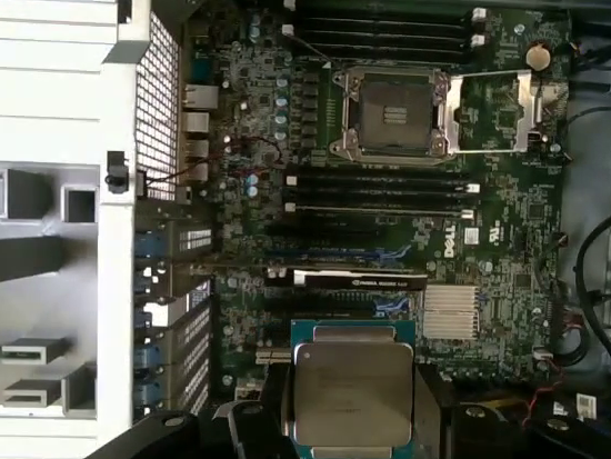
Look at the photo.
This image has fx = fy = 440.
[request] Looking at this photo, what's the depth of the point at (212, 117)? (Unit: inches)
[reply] Its depth is about 13.6 in.
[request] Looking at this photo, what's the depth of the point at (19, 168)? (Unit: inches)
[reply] Its depth is about 14.9 in.
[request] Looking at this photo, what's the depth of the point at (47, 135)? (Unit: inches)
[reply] Its depth is about 14.9 in.
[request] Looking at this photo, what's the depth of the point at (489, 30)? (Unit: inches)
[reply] Its depth is about 13.9 in.
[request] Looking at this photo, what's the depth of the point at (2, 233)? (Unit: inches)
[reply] Its depth is about 14.7 in.
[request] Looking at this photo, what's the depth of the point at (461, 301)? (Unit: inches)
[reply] Its depth is about 13.9 in.
